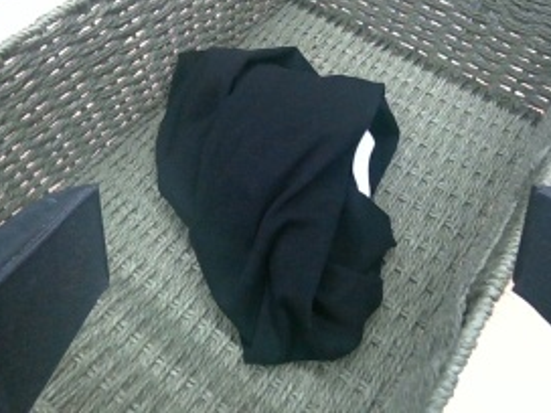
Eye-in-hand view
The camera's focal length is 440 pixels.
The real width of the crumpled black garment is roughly 12.8cm.
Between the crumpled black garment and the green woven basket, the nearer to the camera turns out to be the crumpled black garment.
